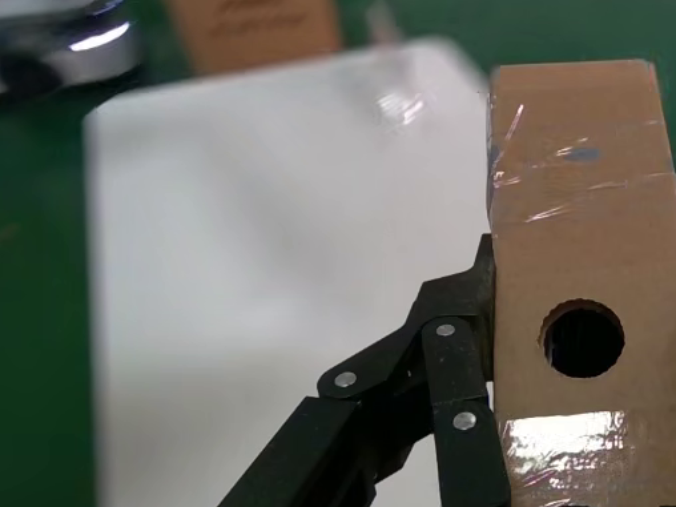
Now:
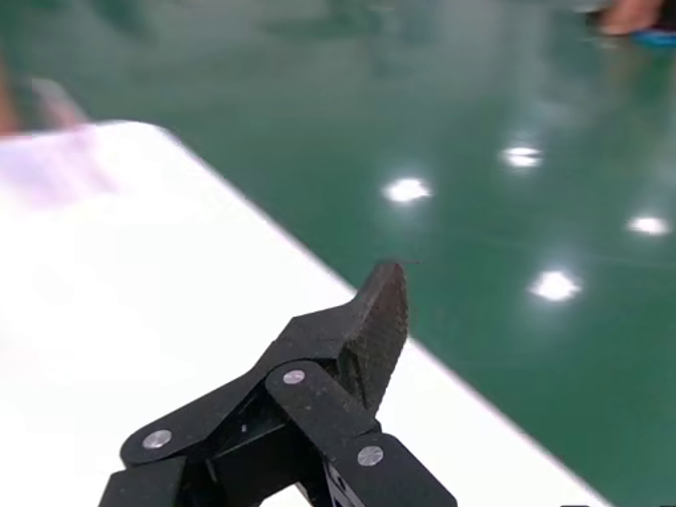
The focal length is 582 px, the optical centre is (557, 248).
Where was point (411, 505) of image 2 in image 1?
on the gripper
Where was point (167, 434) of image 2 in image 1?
on the gripper
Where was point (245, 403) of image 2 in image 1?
on the gripper
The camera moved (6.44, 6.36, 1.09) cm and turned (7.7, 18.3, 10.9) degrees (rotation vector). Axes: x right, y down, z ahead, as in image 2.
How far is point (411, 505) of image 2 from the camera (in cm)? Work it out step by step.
Match in image 1: it moves with the camera, so can't triangulate
Estimated depth ≈ 7.3 cm
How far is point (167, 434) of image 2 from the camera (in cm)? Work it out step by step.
Match in image 1: it moves with the camera, so can't triangulate
Estimated depth ≈ 8.7 cm
